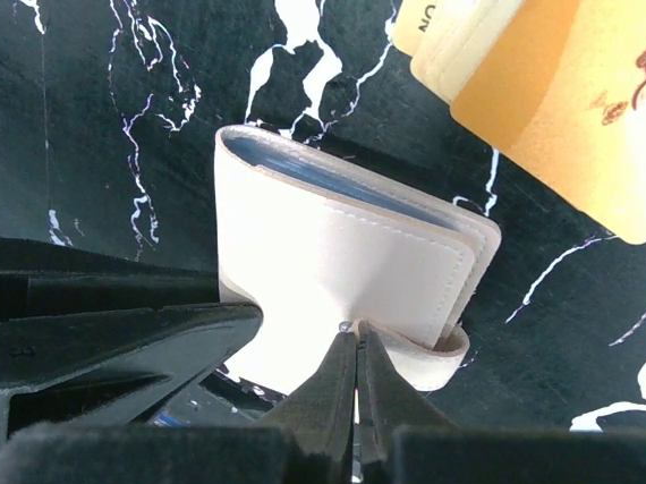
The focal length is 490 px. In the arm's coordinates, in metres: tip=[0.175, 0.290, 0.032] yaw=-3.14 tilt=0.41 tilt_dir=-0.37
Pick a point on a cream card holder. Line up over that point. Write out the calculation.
Cream card holder: at (347, 248)
Where the gripper would land: (365, 323)
Offset right in the image ≈ -0.006 m
Offset up in the image ≈ 0.029 m
Image right, in the arm's axes = (cos(yaw), sin(yaw)) = (cos(-3.14), sin(-3.14)) = (-1.000, -0.002)
Image up, in the arm's axes = (-sin(yaw), cos(yaw)) = (0.002, -1.000)
Move = offset right × image right + offset up × image up = -0.006 × (-1.000, -0.002) + 0.029 × (0.002, -1.000) = (0.006, -0.029) m
Target = tip + move = (0.175, 0.290) + (0.006, -0.029) = (0.181, 0.261) m
Length of the move = √(0.006² + (-0.029)²) = 0.030 m
Already lined up (within 0.02 m)? 0.030 ≥ 0.02, so no
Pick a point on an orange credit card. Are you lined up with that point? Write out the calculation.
Orange credit card: at (637, 96)
Where the gripper would land: (365, 323)
Offset right in the image ≈ 0.052 m
Offset up in the image ≈ 0.079 m
Image right, in the arm's axes = (cos(yaw), sin(yaw)) = (cos(-3.14), sin(-3.14)) = (-1.000, -0.002)
Image up, in the arm's axes = (-sin(yaw), cos(yaw)) = (0.002, -1.000)
Move = offset right × image right + offset up × image up = 0.052 × (-1.000, -0.002) + 0.079 × (0.002, -1.000) = (-0.052, -0.079) m
Target = tip + move = (0.175, 0.290) + (-0.052, -0.079) = (0.123, 0.211) m
Length of the move = √((-0.052)² + (-0.079)²) = 0.095 m
Lined up (within 0.02 m)? 0.095 ≥ 0.02, so no
